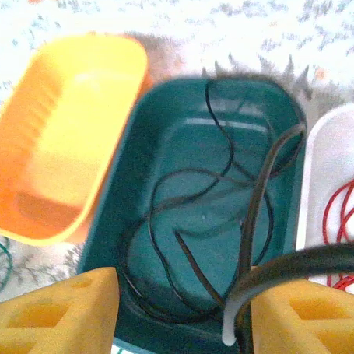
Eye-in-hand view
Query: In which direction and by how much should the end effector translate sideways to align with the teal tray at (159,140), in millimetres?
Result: left by 19
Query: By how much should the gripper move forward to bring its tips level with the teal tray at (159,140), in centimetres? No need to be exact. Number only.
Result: 26
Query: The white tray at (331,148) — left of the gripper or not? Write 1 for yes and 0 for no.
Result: 0
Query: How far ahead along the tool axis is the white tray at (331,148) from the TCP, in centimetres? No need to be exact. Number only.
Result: 20
